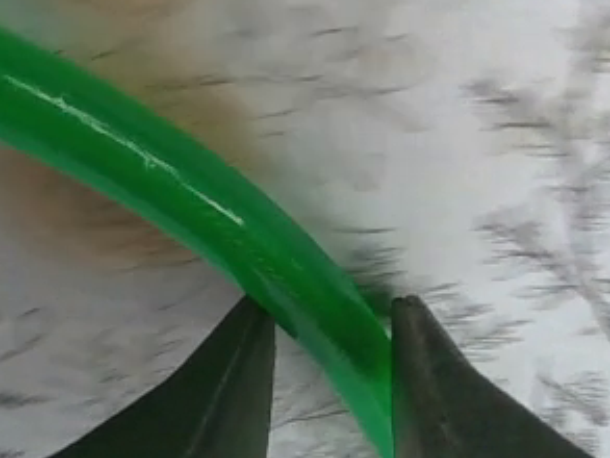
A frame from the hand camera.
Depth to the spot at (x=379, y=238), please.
14.0 centimetres
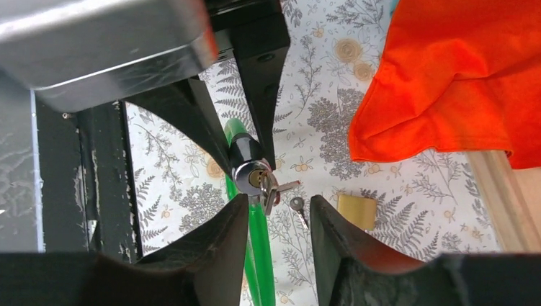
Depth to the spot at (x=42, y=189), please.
43.2 centimetres
